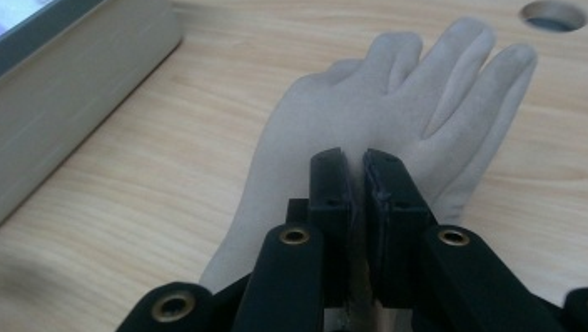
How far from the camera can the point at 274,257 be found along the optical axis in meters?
0.07

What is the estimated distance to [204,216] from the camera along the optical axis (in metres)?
0.22

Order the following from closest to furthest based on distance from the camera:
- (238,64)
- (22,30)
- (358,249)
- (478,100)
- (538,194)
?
(358,249)
(478,100)
(538,194)
(22,30)
(238,64)

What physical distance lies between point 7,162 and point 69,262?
76 millimetres

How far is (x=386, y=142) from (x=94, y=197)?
0.20 meters

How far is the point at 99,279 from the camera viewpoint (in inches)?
8.23

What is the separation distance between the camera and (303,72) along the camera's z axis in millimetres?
292

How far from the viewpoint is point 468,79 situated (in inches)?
5.34

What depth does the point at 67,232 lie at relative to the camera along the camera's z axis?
0.762ft

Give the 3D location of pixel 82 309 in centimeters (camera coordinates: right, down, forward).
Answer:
(-11.2, 7.7, 20.0)

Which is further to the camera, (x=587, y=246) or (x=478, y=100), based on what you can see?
(x=587, y=246)

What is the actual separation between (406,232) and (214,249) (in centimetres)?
15.4

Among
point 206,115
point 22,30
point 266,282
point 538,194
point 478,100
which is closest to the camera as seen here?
point 266,282

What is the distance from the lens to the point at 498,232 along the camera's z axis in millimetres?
186

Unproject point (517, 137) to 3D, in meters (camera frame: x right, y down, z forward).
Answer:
(0.141, -0.018, 0.219)

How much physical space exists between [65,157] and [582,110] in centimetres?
35.6

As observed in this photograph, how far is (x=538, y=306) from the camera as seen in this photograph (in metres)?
0.05

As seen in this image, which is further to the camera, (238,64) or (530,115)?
(238,64)

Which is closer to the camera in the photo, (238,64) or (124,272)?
(124,272)

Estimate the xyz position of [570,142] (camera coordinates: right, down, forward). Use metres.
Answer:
(0.169, -0.014, 0.211)

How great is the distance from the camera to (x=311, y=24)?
0.33 metres

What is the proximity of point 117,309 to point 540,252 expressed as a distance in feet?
0.72

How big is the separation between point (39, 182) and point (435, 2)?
350mm
